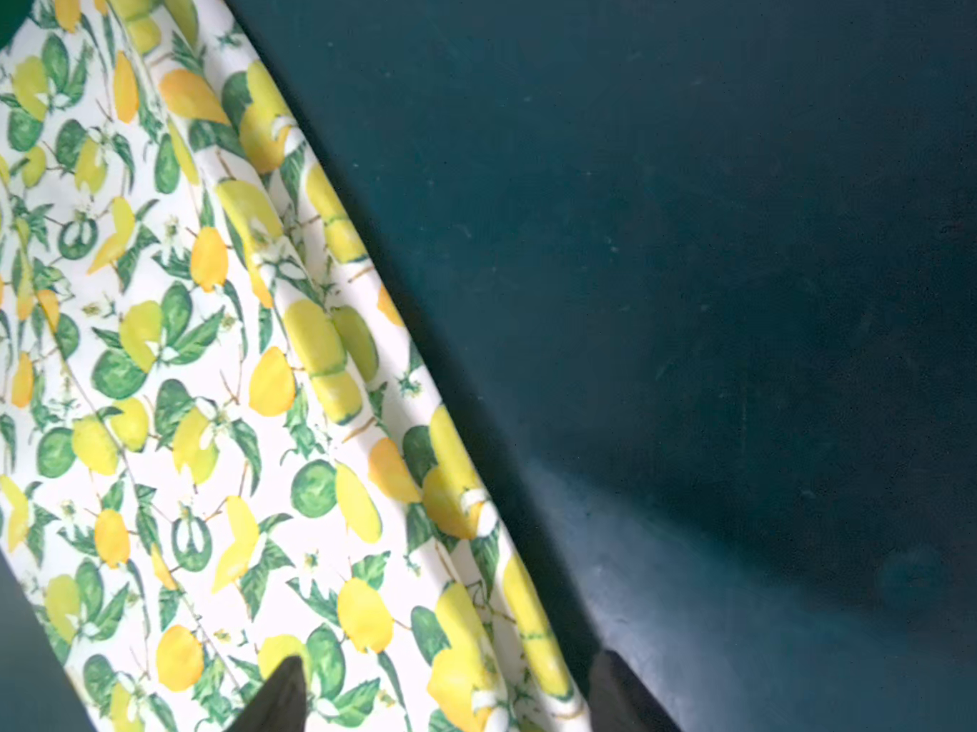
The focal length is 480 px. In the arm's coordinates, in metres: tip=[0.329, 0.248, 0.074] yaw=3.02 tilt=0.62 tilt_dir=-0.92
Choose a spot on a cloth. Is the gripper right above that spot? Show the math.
Cloth: pixel (171, 380)
Spot straight below the gripper: (511, 593)
Gap right in the image: about -0.128 m
Gap up in the image: about 0.057 m
Image right, in the arm's axes = (cos(yaw), sin(yaw)) = (cos(3.02), sin(3.02)) = (-0.993, 0.121)
Image up, in the arm's axes = (-sin(yaw), cos(yaw)) = (-0.121, -0.993)
Move = gap right * image right + gap up * image up = -0.128 * (-0.993, 0.121) + 0.057 * (-0.121, -0.993) = (0.120, -0.072) m
New position = tip + move = (0.329, 0.248) + (0.120, -0.072) = (0.449, 0.176) m
Distance to move = sqrt(0.120^2 + (-0.072)^2) = 0.140 m
Lined up (within 0.02 m)? 0.140 >= 0.02, so no
